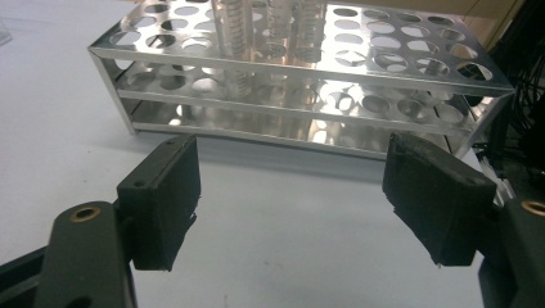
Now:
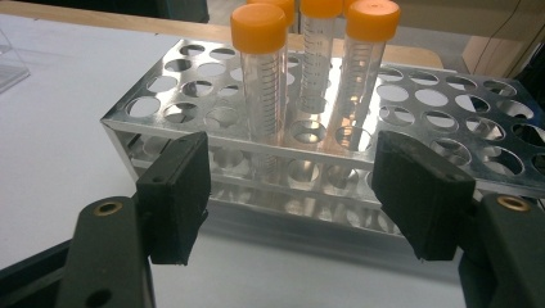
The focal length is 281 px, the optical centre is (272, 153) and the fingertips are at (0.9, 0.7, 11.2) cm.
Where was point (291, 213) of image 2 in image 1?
[267, 135]
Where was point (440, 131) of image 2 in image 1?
[384, 49]
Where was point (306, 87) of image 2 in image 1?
[273, 22]
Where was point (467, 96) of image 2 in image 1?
[412, 27]
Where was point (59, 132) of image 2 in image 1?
[46, 86]
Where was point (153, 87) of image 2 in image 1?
[134, 24]
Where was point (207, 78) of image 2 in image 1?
[184, 17]
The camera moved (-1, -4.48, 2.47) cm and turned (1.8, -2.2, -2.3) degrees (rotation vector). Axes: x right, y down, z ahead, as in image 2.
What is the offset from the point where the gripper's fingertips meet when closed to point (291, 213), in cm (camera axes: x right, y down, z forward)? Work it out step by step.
In image 1: (267, 135)
Lens distortion: small
Without the rotation = (267, 135) rotated by (-1.8, 2.2, 2.3) degrees = (278, 144)
Disparity in y = 144 - 213 = -69 px
Pixels from centre = 144 - 153 = -9 px
Depth = (focal length * move down - pixels from centre * move ahead) / disparity = (281 * (-4.48) - (-9) * 2.47) / (-69) = (-1258.88 - (-22.23)) / (-69) = -1236.65 / (-69) = 17.9 cm
Right of the camera = (x - centre x) * depth / focal length = (291 - 272) * 17.9 / 281 = 1.2 cm
Down from the camera = (y - centre y) * depth / focal length = (213 - 153) * 17.9 / 281 = 3.8 cm
From the fingertips = (right, down, depth) - fingertips = (1.2, 3.8, 17.9) - (0.9, 0.7, 11.2) = (0.3, 3.1, 6.7) cm
Between the fingers? no
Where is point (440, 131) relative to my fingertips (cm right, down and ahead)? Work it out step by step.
In image 1: (384, 49)
Lens distortion: small
Without the rotation = (384, 49) rotated by (-1.8, 2.2, 2.3) degrees = (399, 62)
Disparity in y = 62 - 131 = -69 px
Pixels from centre = 62 - 153 = -91 px
Depth = (focal length * move down - pixels from centre * move ahead) / disparity = (281 * (-4.48) - (-91) * 2.47) / (-69) = (-1258.88 - (-224.77)) / (-69) = -1034.11 / (-69) = 15.0 cm
Right of the camera = (x - centre x) * depth / focal length = (440 - 272) * 15.0 / 281 = 9.0 cm
Down from the camera = (y - centre y) * depth / focal length = (131 - 153) * 15.0 / 281 = -1.2 cm
From the fingertips = (right, down, depth) - fingertips = (9.0, -1.2, 15.0) - (0.9, 0.7, 11.2) = (8.1, -1.9, 3.8) cm
Between the fingers? no
